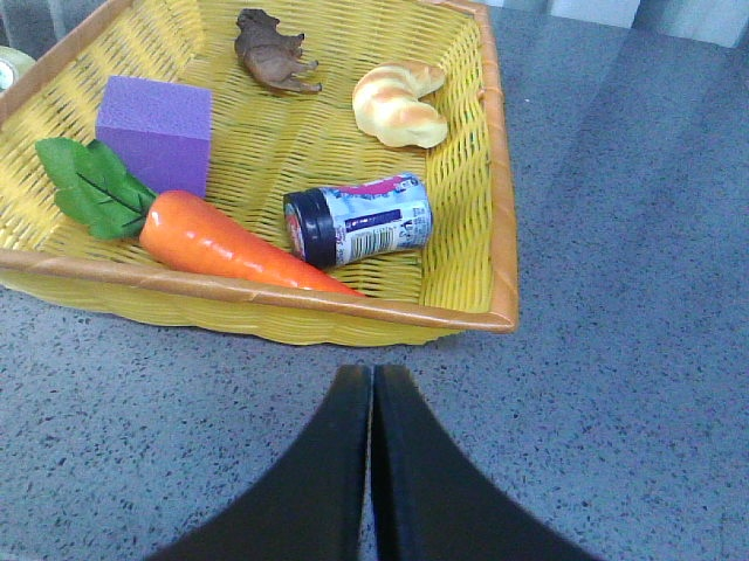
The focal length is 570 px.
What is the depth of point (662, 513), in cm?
28.2
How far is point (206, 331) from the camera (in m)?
0.32
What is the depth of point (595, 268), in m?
0.40
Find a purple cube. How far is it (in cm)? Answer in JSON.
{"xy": [152, 122], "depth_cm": 32.9}
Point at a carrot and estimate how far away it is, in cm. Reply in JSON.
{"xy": [185, 233], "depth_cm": 30.9}
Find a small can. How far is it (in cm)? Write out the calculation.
Position in the image: (339, 224)
Edges: (289, 234), (428, 206)
Size in the image = √((428 - 289)² + (234 - 206)²) = 142 px
True size ≈ 8.3 cm
Distance from the camera = focal length × true size / size in the image = 570 × 8.3 / 142 = 33.3 cm
